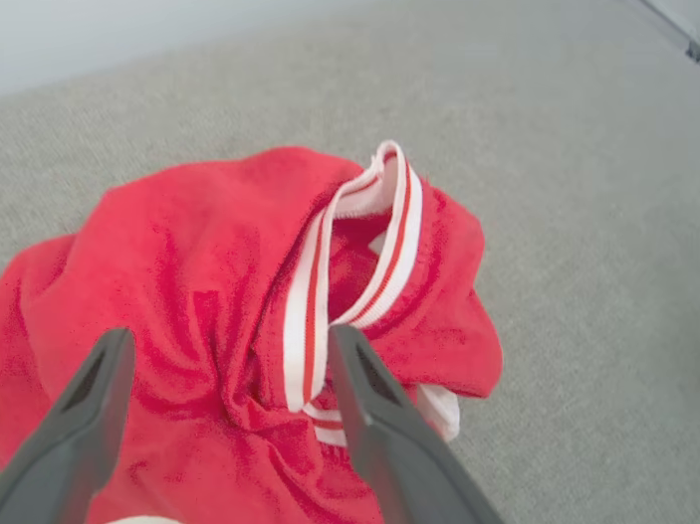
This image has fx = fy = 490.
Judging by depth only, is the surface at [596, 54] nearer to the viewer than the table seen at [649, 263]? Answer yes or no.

no

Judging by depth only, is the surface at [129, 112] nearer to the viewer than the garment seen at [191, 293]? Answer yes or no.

no

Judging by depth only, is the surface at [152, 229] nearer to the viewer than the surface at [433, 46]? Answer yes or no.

yes

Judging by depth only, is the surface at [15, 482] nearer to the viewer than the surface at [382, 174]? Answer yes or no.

yes

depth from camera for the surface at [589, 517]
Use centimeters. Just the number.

26.2

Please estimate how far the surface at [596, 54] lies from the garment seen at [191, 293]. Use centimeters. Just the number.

47.3

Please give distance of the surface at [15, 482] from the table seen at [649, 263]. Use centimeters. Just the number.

38.5

